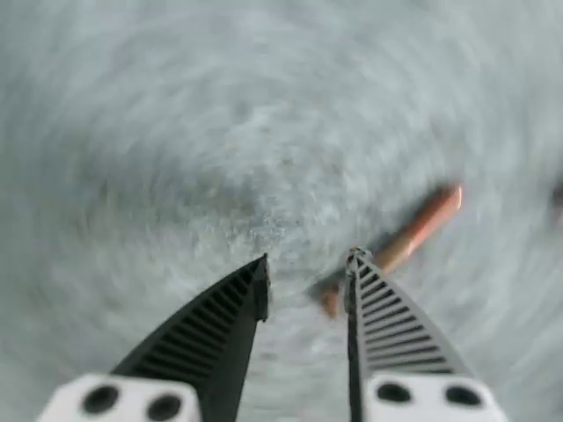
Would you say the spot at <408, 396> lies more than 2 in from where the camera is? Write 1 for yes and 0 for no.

1

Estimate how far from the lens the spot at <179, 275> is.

7.4 in

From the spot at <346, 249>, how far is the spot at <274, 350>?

2.5 in

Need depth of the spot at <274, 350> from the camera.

7.6 in

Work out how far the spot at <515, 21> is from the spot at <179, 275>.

6.6 in

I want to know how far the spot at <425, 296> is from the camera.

6.8 in

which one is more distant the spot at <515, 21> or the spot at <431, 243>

the spot at <431, 243>

